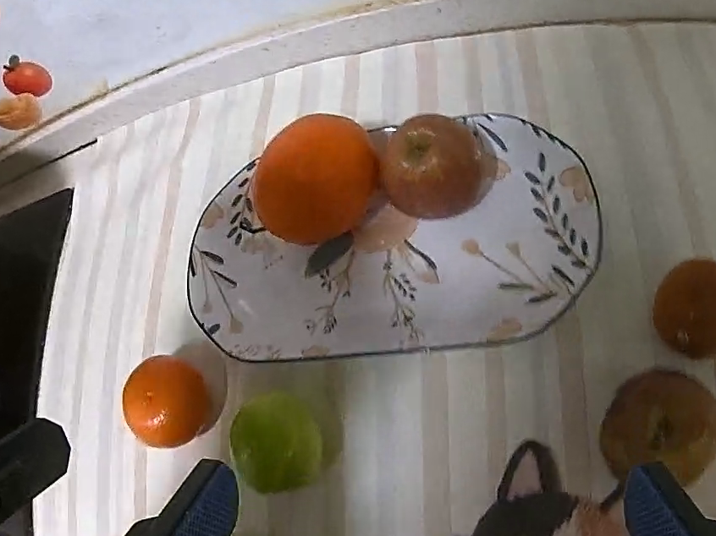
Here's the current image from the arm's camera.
Query: In a mirror-image copy of the picture, is the brown apple located at (663, 431) farther right than the red apple located at (433, 165)?
(1) yes
(2) no
Result: 2
Query: If the camera photo were rotated 180 degrees, which side of the brown apple located at (663, 431) would the red apple located at (433, 165) appear on: left or right?
(1) left
(2) right
Result: 2
Query: Treated as a south-up map, would the brown apple located at (663, 431) lie to the south of the red apple located at (433, 165)?
(1) yes
(2) no
Result: 2
